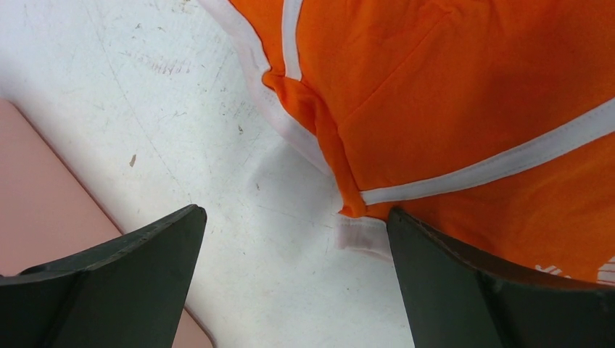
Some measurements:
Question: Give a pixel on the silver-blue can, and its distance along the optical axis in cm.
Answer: no silver-blue can in this image

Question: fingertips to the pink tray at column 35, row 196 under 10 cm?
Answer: no

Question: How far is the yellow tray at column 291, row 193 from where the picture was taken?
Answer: not visible

